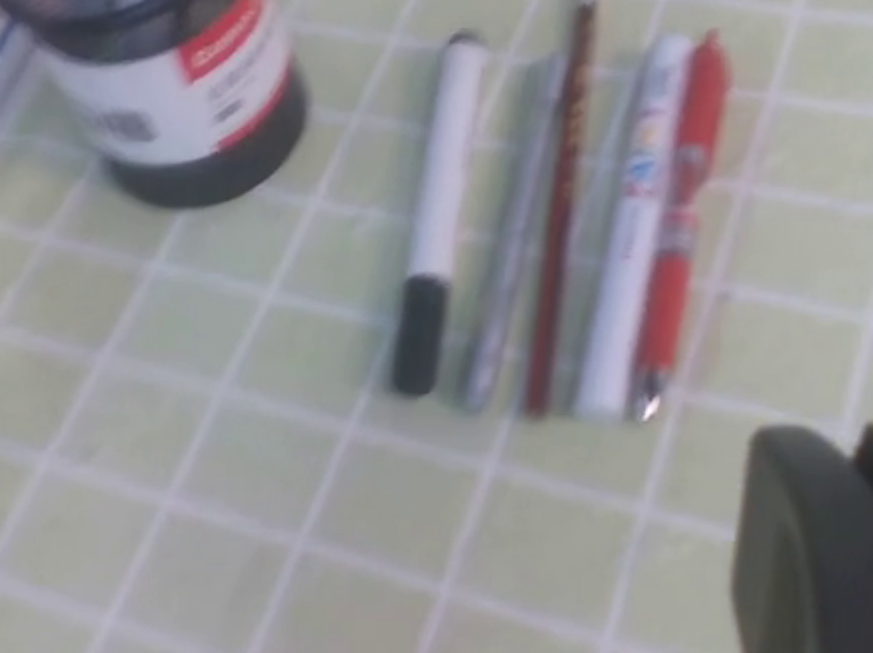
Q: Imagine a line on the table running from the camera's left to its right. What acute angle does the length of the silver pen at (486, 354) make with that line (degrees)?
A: about 77 degrees
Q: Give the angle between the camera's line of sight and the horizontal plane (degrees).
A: about 58 degrees
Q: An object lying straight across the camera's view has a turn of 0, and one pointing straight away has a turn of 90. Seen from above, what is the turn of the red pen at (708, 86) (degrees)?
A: about 76 degrees
